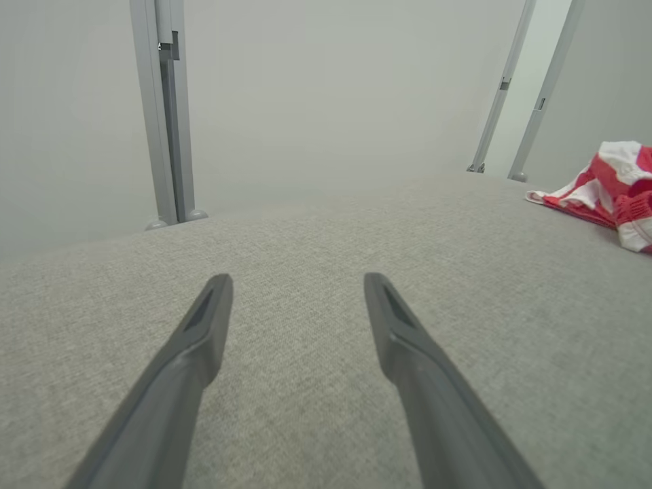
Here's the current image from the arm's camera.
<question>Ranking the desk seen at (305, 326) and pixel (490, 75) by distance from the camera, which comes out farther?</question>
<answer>Probably pixel (490, 75).</answer>
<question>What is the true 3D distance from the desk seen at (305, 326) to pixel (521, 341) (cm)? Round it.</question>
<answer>Estimated: 10 cm.</answer>
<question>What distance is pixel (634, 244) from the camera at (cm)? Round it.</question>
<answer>It's about 28 cm away.</answer>
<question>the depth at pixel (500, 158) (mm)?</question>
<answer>I'd say 1163 mm.</answer>
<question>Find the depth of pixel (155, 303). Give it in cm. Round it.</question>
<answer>It's 15 cm away.</answer>
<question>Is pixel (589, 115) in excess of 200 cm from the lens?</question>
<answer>no</answer>
